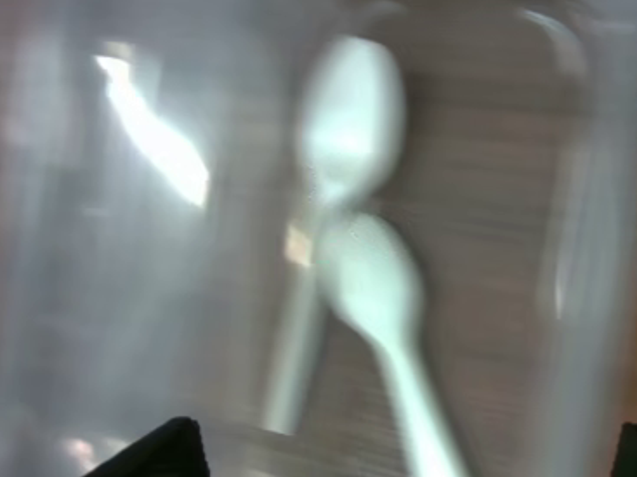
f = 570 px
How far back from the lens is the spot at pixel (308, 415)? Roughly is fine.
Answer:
The spot at pixel (308, 415) sits about 25 centimeters away.
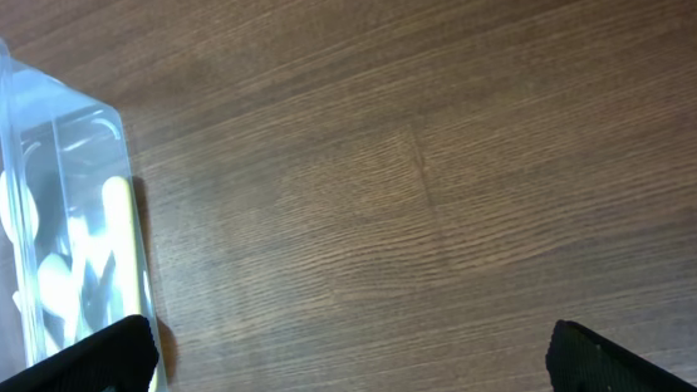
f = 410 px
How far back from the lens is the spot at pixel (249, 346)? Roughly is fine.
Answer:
The spot at pixel (249, 346) sits about 27 centimeters away.
